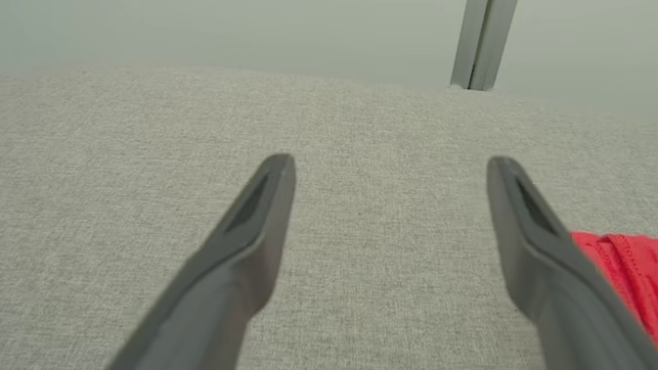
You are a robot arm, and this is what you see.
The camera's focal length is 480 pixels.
Need depth of the spot at 69,321 from the camera. In centimetres, please.
I'd say 23 cm.
Is the spot at 565,180 set back farther from the camera than the spot at 613,301? (Y/N)
Y
Which object has the greater depth, the spot at 120,213 or the spot at 569,259?
My answer is the spot at 120,213.
Distance between the spot at 569,259 and the spot at 565,180 please
In centimetres, please.
It's about 28 cm.
I need to know: is the spot at 546,93 nearer the camera than the spot at 174,340 is? (Y/N)
N
Say how far the spot at 120,213 is from the spot at 174,340. In centimetres, please.
Straight line: 24 cm.
How far off is the spot at 613,301 from the spot at 69,321? In centimetres, please.
23 cm
